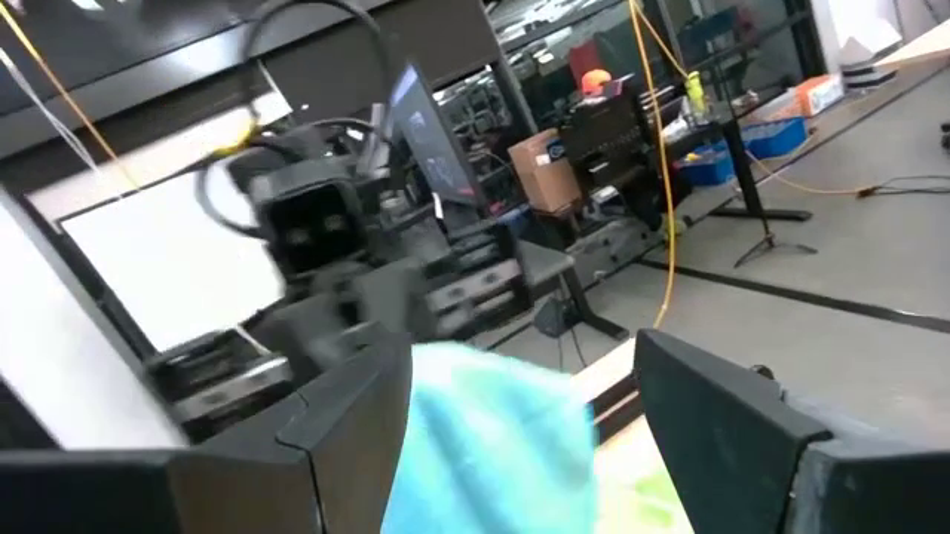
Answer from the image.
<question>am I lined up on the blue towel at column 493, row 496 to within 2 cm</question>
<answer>No.</answer>
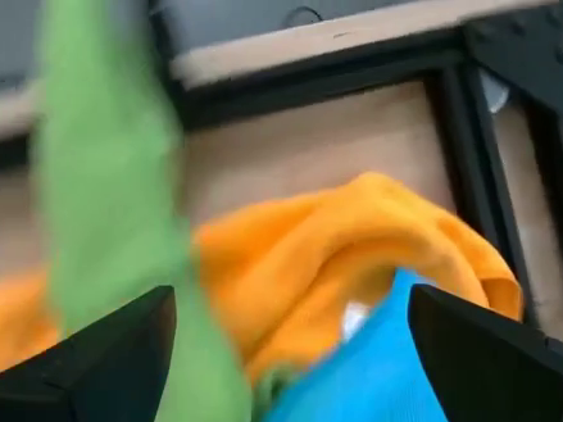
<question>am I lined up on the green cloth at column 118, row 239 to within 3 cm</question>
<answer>No.</answer>
